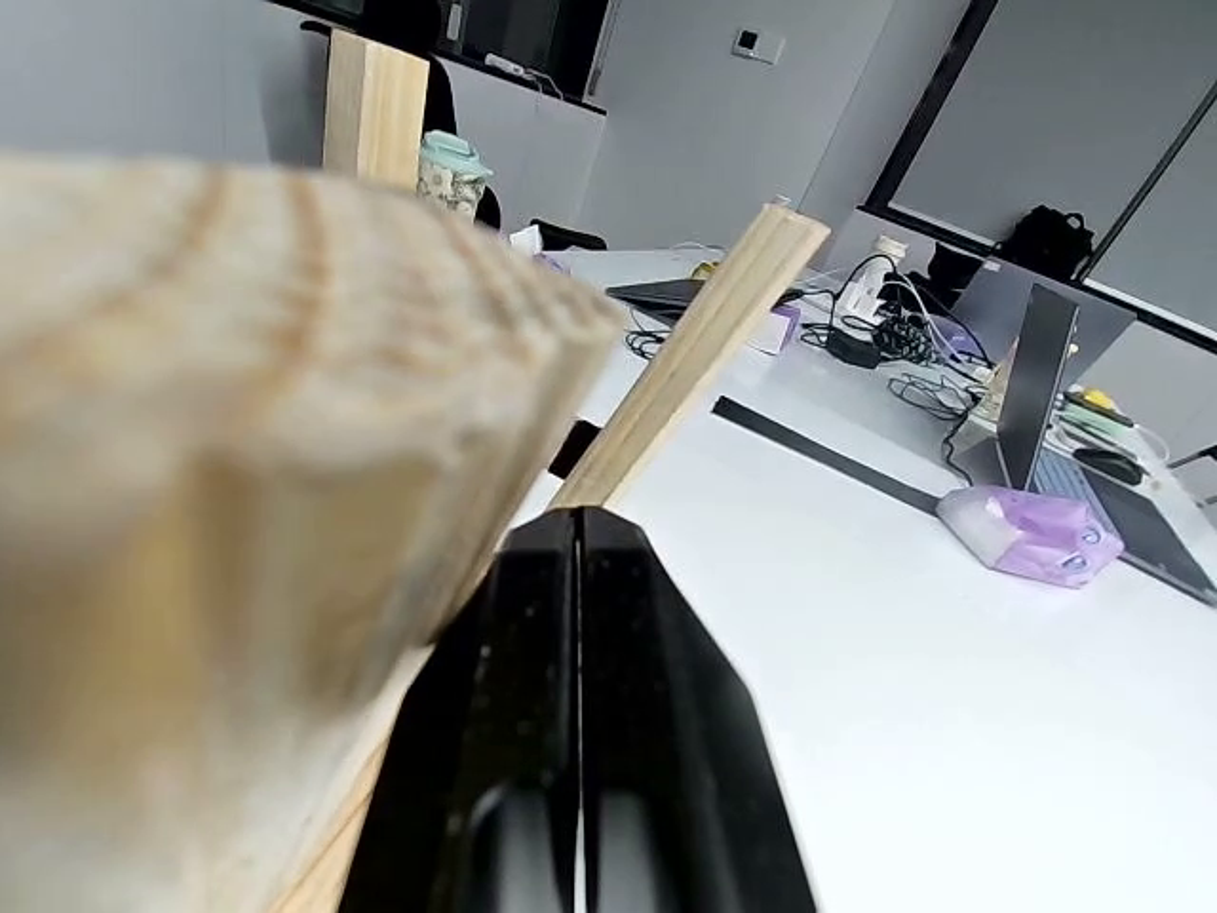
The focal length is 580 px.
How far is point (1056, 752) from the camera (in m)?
0.367
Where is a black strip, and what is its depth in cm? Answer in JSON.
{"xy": [729, 409], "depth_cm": 67.7}
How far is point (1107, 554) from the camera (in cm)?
55.2
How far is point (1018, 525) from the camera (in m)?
0.542
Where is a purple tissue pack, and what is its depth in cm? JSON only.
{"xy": [1023, 533], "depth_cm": 53.8}
